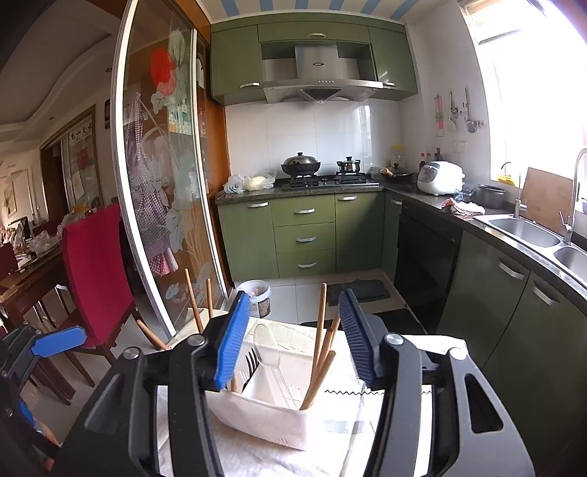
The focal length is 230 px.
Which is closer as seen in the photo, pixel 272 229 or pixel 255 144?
pixel 272 229

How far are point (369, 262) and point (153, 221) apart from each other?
161.1 cm

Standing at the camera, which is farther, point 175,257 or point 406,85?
point 406,85

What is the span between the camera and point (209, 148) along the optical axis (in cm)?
156.9

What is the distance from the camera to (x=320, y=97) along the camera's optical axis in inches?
63.32

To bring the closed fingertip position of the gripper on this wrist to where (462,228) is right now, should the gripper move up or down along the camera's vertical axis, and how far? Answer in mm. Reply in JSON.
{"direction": "up", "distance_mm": 97}

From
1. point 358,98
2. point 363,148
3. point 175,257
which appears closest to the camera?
point 175,257

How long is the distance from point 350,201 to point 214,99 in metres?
1.389

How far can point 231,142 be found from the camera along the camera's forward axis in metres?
1.944

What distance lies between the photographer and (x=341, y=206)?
162.8 centimetres

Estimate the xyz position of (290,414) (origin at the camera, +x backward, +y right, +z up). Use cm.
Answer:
(-13.9, -0.1, -13.5)

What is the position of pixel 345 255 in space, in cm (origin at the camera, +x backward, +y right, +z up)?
(-178.7, 43.7, -10.5)

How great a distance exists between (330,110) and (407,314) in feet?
6.073

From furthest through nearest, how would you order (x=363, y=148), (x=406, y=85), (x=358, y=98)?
(x=363, y=148) → (x=358, y=98) → (x=406, y=85)

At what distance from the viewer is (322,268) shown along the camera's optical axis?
6.012 feet

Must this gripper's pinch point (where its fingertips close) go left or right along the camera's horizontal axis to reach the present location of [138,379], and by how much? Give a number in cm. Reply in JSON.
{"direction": "left", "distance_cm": 5.4}

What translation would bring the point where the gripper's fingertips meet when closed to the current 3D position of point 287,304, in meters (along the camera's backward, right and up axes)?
(-1.541, -0.029, -0.437)

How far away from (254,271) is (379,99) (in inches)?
79.74

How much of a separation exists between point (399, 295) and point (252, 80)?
2.025m

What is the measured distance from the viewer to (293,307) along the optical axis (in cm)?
163.7

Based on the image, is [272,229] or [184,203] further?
[272,229]

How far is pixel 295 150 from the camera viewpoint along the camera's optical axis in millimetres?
1986

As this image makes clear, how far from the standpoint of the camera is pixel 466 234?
2.426ft

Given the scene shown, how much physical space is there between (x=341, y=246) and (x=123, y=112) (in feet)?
5.418

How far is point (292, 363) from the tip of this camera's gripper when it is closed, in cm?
10.5

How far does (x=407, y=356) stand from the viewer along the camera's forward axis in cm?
6.5

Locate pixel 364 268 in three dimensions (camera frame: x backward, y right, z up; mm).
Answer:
(-1841, 619, -222)
